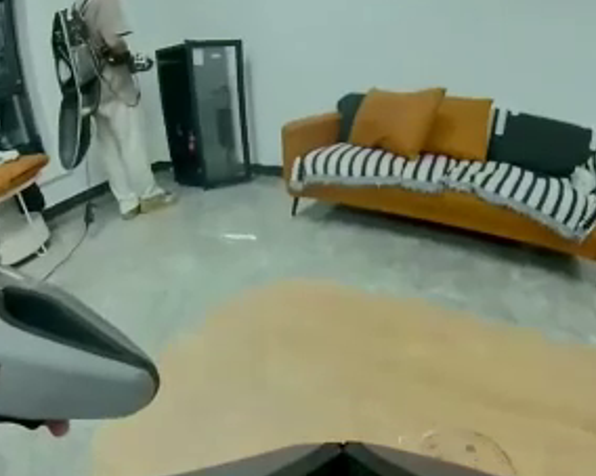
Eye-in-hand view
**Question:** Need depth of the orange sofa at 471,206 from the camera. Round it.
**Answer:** Roughly 1.2 m.

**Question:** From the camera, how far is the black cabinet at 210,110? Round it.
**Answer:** 2.2 m.

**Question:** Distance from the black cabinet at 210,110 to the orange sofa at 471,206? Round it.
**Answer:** About 1.8 m apart.

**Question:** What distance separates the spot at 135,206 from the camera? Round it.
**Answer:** I'd estimate 2.0 m.

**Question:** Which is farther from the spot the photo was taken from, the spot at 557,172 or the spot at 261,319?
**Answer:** Farther: the spot at 557,172

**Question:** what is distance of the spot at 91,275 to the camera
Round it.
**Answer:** Looks like 1.5 m.

